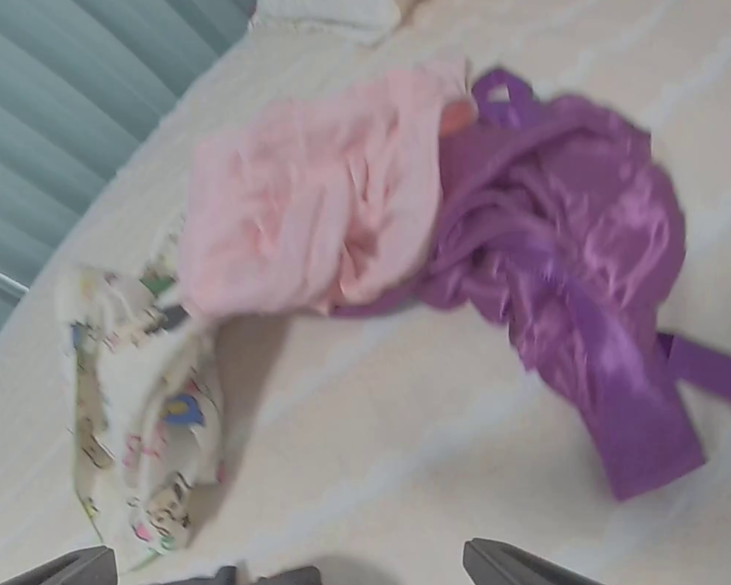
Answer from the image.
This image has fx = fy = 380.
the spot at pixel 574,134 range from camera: 17 centimetres
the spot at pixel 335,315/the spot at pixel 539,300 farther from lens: the spot at pixel 335,315
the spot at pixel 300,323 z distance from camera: 26 centimetres
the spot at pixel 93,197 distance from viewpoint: 125 centimetres
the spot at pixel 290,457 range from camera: 21 centimetres
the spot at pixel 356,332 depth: 24 centimetres
